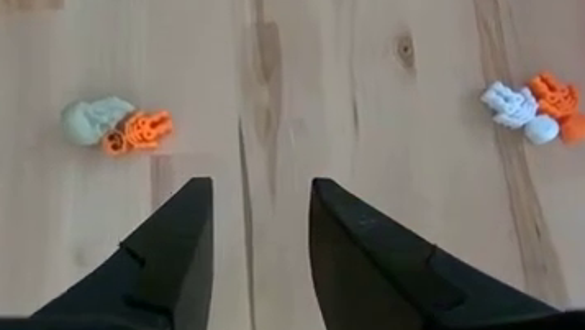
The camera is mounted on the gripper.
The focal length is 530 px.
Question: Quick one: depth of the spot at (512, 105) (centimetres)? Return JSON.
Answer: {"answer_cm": 25.3}

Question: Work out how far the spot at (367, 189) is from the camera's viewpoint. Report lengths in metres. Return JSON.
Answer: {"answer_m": 0.256}

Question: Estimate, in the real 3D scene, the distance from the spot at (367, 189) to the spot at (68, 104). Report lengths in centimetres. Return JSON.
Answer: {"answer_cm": 15.2}

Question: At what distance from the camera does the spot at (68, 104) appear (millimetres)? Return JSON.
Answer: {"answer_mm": 253}

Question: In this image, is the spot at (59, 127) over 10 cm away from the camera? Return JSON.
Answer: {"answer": true}

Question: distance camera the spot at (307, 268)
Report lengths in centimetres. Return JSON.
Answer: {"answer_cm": 24.9}

